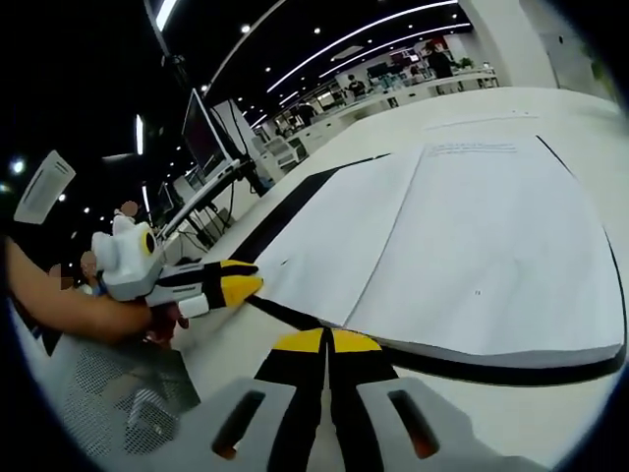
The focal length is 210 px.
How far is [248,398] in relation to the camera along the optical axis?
0.049 m

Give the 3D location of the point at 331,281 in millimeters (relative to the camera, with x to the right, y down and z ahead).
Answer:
(7, 31, 156)

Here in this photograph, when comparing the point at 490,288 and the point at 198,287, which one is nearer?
the point at 490,288

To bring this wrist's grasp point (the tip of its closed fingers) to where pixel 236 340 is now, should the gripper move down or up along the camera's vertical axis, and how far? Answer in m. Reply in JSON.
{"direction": "down", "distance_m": 0.033}

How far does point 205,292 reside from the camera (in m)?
0.177

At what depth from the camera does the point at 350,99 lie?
4737 millimetres

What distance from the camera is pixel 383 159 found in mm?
309

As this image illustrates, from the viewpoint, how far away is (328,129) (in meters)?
2.378

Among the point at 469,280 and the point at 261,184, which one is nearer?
the point at 469,280

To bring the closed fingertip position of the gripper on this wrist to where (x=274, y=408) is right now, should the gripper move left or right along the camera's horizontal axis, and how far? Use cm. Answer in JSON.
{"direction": "left", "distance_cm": 1.8}

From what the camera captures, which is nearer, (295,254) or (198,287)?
(198,287)

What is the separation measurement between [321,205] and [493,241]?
231 millimetres

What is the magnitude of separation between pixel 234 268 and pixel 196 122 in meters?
0.491

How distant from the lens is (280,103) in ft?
16.056

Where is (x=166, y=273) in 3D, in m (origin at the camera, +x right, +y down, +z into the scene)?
(-0.185, 0.039, 0.194)

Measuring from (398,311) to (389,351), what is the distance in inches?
0.94

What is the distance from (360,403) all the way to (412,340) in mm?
51

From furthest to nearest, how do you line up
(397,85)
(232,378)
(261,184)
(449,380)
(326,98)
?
(326,98) > (397,85) > (261,184) > (232,378) > (449,380)

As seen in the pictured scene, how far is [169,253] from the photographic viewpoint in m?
1.367

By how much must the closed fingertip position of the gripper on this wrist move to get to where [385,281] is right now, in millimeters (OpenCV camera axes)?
(37, -36, 2)

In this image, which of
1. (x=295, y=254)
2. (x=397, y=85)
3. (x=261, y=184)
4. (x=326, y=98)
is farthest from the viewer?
(x=326, y=98)

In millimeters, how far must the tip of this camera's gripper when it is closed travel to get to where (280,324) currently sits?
53

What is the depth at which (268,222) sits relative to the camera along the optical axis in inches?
14.56

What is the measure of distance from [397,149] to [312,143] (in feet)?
8.587

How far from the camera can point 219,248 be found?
1.428ft

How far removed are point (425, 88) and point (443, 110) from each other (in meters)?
1.714

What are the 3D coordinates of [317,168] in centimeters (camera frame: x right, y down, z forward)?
(-1.1, -18.1, 49.8)
